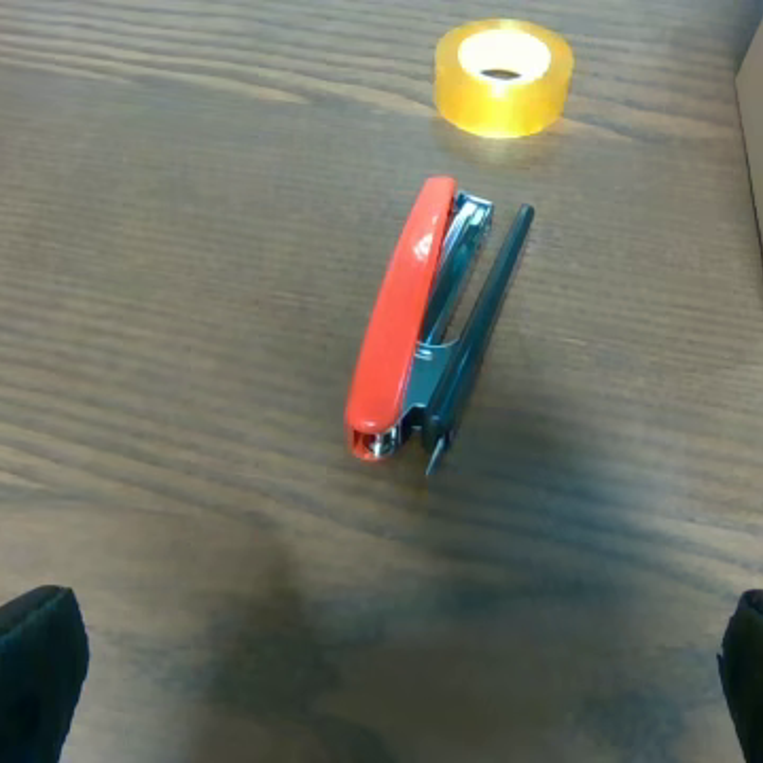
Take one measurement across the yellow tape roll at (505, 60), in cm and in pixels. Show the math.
Real size ≈ 5.2 cm
Edge pixels: (435, 78), (569, 78)
Size in the image = 569 - 435 = 134 px
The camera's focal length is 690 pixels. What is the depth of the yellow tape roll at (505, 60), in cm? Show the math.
Distance = focal length * real size / size in the image = 690 * 5.2 / 134 = 26.8 cm
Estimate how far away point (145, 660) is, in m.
0.174
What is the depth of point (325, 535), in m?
0.192
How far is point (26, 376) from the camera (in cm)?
21.7
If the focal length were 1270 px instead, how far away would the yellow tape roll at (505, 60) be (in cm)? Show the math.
Distance = focal length * real size / size in the image = 1270 * 5.2 / 134 = 49.3 cm
